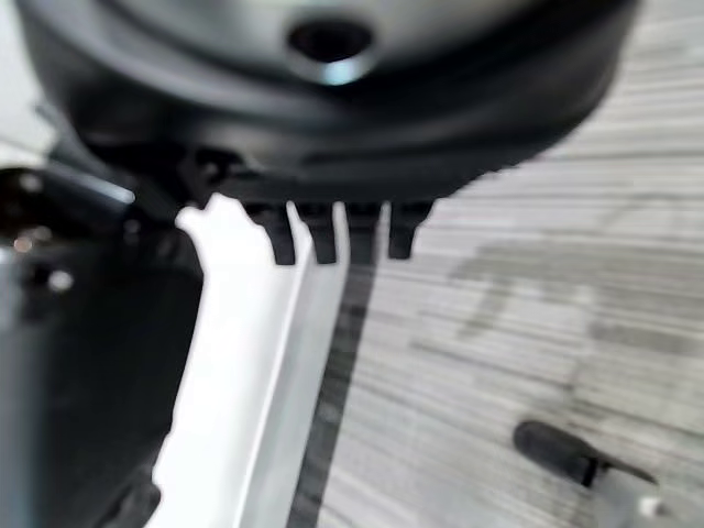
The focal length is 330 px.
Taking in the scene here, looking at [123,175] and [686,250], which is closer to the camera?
[123,175]

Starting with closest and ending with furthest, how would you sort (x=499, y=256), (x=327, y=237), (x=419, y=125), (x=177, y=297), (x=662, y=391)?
(x=419, y=125) → (x=177, y=297) → (x=327, y=237) → (x=662, y=391) → (x=499, y=256)

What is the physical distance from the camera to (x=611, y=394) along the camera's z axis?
499 millimetres

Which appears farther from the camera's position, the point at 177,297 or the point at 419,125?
the point at 177,297

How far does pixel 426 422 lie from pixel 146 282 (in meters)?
0.683

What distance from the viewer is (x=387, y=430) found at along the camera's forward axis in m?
0.704

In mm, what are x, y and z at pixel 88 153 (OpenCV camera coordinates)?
(-45, -21, 57)

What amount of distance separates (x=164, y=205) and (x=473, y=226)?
26.13 inches

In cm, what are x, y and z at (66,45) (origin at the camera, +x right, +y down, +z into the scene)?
(-3.8, -3.1, 4.4)

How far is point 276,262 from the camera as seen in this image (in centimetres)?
13.9

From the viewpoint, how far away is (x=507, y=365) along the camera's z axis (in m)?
0.586

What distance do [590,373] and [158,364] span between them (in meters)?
0.623

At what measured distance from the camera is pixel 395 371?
28.21 inches

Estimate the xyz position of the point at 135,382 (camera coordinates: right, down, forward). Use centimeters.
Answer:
(-4.5, 2.2, 7.0)

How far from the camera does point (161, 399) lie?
77 mm

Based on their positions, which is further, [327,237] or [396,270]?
[396,270]

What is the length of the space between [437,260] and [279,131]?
677 millimetres

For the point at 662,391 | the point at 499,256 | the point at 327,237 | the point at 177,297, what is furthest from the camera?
the point at 499,256

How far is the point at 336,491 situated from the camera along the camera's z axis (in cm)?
75.7

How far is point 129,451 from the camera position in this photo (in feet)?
0.237

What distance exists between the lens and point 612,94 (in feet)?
1.853

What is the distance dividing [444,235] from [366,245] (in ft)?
1.968

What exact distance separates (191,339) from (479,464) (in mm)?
653
